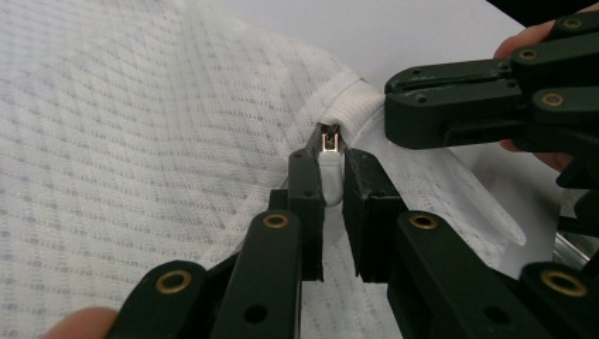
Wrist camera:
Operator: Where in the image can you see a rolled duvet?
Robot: I can't see the rolled duvet here.
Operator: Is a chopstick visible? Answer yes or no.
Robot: no
